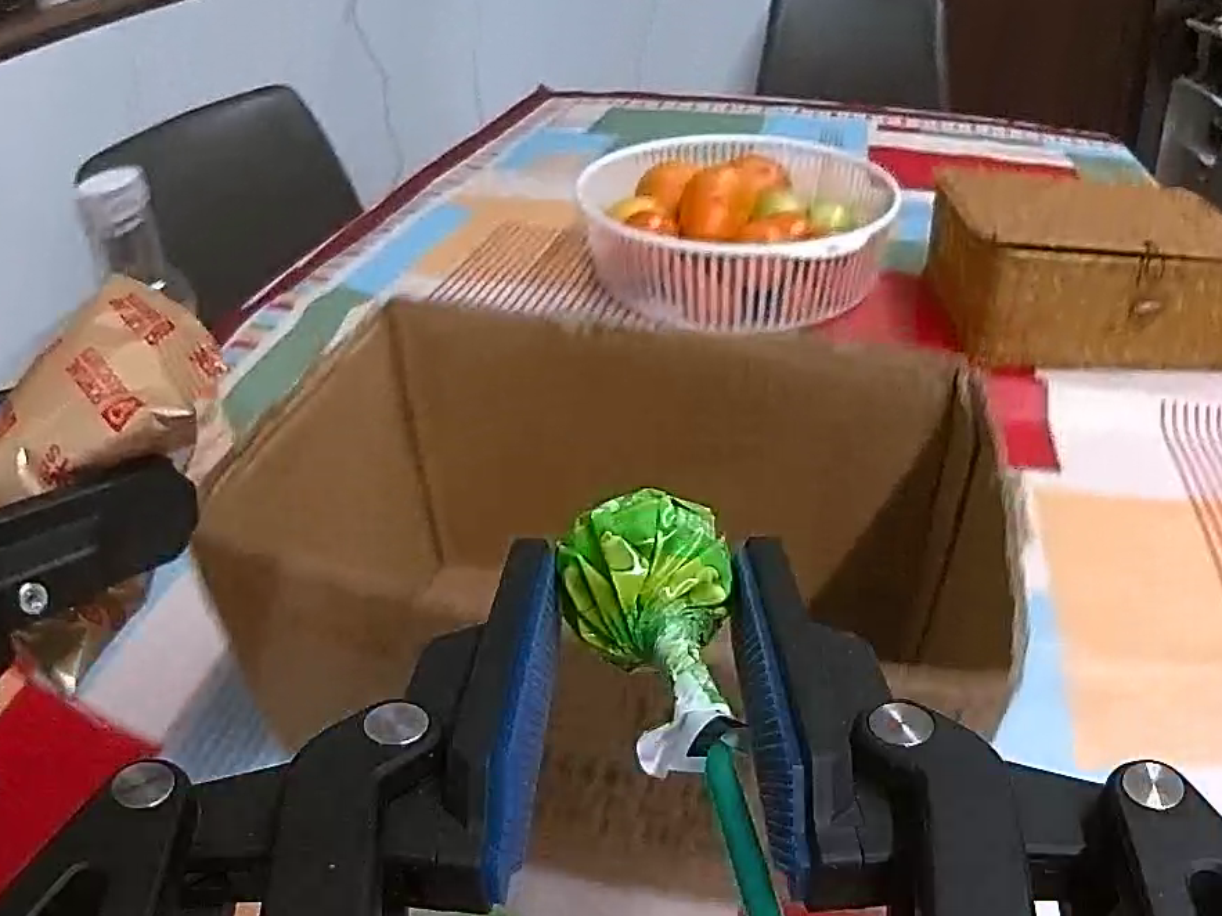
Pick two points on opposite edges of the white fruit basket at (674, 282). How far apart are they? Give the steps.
Actual size ≈ 22.3 cm
Opposite edges: (586, 233), (890, 233)
Size in the image = 890 - 586 = 304 px
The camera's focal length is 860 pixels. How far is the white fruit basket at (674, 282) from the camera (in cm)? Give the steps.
Depth = focal length · actual size / size in the image = 860 · 22.3 / 304 = 63.1 cm
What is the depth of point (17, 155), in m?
0.856
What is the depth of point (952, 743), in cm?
7.1
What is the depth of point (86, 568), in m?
0.104
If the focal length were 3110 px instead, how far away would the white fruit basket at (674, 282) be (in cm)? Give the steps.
Depth = focal length · actual size / size in the image = 3110 · 22.3 / 304 = 228.1 cm
